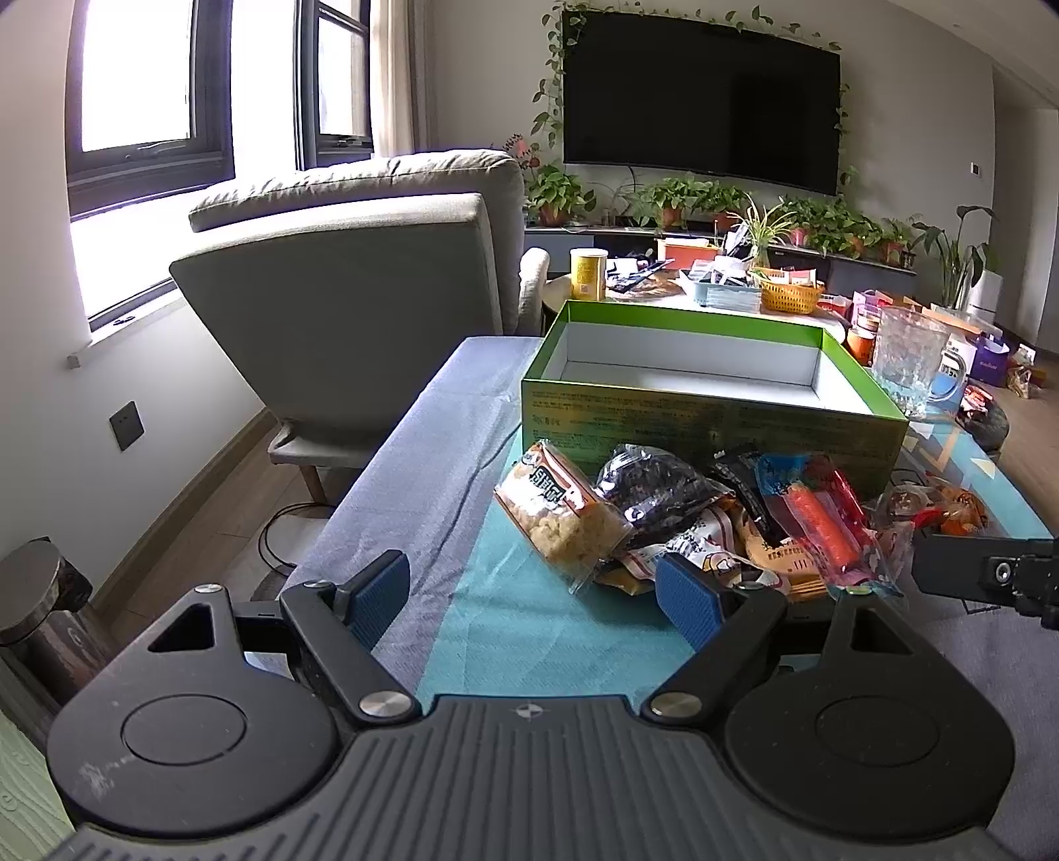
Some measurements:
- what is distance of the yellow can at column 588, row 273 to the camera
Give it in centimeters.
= 107.6
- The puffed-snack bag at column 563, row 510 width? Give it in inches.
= 1.6
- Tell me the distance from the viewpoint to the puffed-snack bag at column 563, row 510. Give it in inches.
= 9.7
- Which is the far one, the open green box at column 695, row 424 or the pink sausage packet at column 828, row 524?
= open green box
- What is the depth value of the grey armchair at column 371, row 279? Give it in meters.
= 0.674
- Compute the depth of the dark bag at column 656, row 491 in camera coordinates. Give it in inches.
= 10.7
